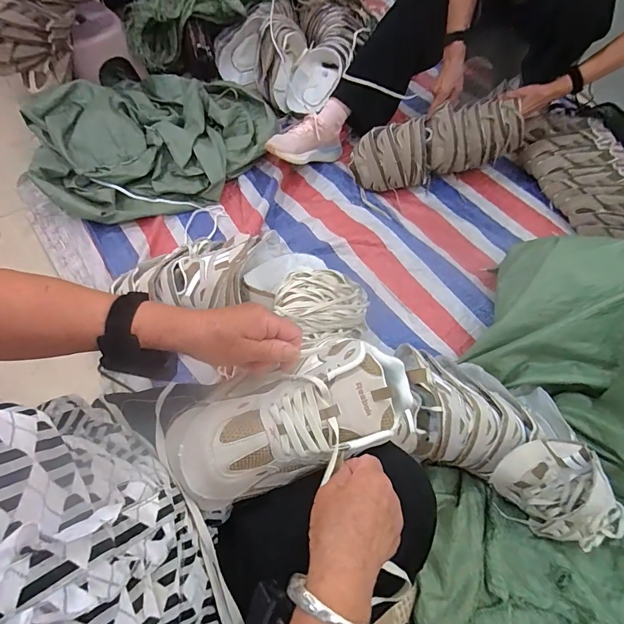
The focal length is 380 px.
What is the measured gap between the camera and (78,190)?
0.989 metres

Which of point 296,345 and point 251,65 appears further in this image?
point 251,65

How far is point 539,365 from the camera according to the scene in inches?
30.90

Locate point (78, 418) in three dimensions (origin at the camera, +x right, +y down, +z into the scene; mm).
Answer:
(-226, 103, 369)

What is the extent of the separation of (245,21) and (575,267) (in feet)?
4.031

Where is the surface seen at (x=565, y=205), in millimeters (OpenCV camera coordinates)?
(720, -303, 1080)

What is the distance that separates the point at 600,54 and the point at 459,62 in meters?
0.328

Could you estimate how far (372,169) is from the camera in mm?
1053

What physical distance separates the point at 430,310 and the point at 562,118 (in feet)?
3.021

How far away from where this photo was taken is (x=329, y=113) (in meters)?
1.058

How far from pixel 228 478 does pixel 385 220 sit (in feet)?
2.823

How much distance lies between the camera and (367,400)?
38.6cm

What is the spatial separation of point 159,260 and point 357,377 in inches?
22.87

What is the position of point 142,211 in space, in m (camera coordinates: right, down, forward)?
(-0.448, -0.267, 1.008)

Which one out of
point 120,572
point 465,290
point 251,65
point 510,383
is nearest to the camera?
point 120,572

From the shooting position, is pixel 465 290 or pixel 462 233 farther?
pixel 462 233

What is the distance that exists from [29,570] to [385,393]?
0.962ft

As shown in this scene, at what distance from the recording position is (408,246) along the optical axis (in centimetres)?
102.6

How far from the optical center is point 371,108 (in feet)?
3.737

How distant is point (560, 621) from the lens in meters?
0.657

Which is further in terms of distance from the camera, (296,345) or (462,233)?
(462,233)

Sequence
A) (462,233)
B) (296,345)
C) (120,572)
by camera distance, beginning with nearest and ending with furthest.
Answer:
(120,572) → (296,345) → (462,233)

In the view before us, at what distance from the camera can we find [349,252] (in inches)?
39.16
